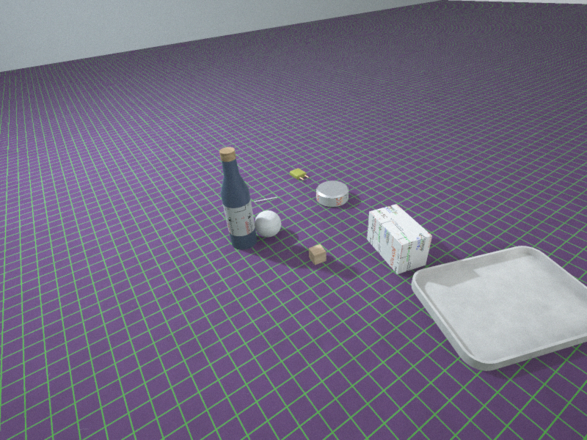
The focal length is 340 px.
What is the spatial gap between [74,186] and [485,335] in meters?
1.160

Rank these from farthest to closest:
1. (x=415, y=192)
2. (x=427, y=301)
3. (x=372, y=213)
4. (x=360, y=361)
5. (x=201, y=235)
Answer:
1. (x=415, y=192)
2. (x=201, y=235)
3. (x=372, y=213)
4. (x=427, y=301)
5. (x=360, y=361)

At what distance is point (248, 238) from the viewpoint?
0.767 m

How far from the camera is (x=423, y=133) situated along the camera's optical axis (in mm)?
1231

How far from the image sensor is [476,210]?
84.4 cm

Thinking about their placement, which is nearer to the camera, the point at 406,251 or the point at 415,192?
the point at 406,251

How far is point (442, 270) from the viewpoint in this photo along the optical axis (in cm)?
68.3

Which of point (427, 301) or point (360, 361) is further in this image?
point (427, 301)

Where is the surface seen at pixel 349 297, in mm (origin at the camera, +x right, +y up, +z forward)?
(106, -147, 651)

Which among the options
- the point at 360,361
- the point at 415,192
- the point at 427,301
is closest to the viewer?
the point at 360,361

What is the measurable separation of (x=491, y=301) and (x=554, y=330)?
9.7 cm

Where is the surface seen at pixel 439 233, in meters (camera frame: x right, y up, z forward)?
(0.334, -0.031, 0.784)

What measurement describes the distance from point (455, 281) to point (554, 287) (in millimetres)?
173

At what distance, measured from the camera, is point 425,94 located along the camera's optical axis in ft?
5.192

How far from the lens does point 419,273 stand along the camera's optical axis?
66.9 centimetres

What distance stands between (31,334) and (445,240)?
0.842 meters

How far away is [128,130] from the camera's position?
1439 millimetres

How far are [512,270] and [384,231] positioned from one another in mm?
259

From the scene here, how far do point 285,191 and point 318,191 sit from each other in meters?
0.119

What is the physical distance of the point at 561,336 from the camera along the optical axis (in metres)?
0.555

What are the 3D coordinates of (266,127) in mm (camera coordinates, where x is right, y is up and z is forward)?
(-107, 367, 1369)

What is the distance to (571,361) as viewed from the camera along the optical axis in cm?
52.4

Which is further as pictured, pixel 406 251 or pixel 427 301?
pixel 406 251
